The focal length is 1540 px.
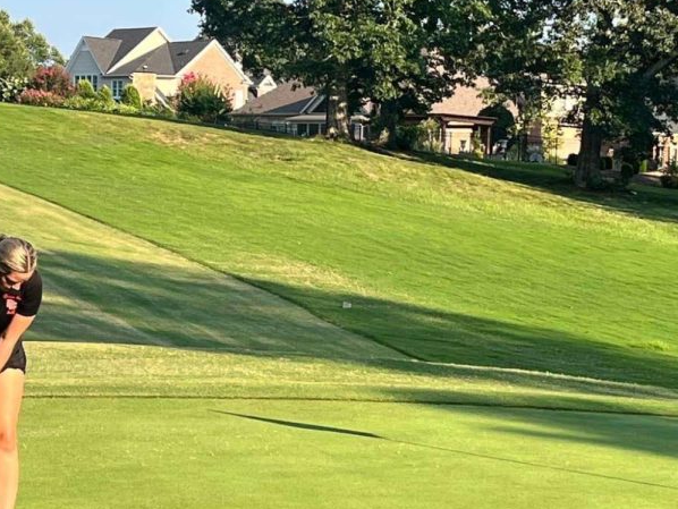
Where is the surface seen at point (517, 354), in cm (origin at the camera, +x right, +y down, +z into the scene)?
(358, 200, 3068)

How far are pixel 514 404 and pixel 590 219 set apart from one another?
136 feet

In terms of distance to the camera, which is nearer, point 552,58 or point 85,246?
point 85,246

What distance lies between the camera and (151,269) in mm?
37711

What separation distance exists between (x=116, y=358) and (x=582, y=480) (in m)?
11.1

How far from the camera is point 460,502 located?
1093 cm

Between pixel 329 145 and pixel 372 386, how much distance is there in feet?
165

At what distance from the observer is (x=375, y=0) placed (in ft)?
215

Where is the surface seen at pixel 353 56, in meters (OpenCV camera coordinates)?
(0.61, -8.16, 64.07)

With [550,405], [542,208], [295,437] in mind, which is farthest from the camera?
[542,208]

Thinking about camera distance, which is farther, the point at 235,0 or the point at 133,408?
the point at 235,0

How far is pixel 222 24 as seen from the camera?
72.0 m

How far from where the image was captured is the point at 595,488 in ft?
39.0

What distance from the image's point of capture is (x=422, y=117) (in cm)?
7862

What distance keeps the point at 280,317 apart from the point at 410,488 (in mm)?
21509

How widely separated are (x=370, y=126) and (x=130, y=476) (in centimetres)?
6790

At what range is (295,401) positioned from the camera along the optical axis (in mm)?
17347

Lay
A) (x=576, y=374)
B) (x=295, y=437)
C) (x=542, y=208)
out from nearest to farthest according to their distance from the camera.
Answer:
(x=295, y=437)
(x=576, y=374)
(x=542, y=208)

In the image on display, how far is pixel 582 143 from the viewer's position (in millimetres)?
68990

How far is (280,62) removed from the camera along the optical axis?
68454 millimetres

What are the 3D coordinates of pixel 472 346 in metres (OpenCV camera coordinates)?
(2.71, 1.86, 31.17)

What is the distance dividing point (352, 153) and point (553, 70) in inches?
382

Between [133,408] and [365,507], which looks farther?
[133,408]
